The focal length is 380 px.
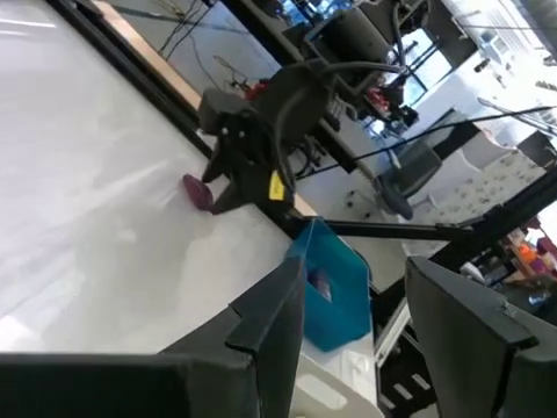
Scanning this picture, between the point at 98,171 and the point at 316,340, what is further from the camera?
the point at 316,340

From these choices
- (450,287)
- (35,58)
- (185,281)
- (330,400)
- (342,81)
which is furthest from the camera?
(35,58)

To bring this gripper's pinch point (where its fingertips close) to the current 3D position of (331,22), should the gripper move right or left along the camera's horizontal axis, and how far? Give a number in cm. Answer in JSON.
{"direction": "right", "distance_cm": 3.1}

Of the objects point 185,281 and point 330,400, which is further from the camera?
point 185,281

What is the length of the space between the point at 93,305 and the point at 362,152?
1094 mm

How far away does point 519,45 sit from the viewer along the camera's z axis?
3783 millimetres

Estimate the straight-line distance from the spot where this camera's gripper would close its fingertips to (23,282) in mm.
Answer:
279

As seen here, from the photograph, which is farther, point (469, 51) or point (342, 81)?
point (469, 51)

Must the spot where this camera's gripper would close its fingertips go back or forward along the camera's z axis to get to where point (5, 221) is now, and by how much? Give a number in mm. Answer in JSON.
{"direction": "forward", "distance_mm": 207}

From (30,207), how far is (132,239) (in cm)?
9.0

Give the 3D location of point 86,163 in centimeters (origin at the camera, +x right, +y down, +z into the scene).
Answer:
(-20.3, -4.9, 42.1)

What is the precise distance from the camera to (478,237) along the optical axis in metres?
0.573

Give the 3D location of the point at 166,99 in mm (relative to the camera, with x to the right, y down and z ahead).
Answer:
(-177, -175, 622)

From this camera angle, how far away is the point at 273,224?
0.634 meters

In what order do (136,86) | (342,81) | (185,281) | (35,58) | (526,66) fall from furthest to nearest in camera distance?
1. (526,66)
2. (136,86)
3. (35,58)
4. (185,281)
5. (342,81)

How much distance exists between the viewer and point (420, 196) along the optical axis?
4.114 m

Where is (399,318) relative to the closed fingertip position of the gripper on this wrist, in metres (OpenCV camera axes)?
(0.183, 0.165, 0.506)

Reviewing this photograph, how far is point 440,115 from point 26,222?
4606mm

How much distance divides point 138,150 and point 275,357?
18.73 inches

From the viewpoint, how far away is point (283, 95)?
0.367 meters

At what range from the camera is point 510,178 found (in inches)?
144.29

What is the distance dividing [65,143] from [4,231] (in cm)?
14.0

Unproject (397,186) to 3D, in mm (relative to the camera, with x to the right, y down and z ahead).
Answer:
(1310, -248, 4031)

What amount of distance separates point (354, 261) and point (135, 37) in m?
0.554

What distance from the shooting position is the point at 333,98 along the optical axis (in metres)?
0.367

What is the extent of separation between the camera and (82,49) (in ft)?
1.851

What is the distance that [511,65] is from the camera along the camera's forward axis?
3.860 metres
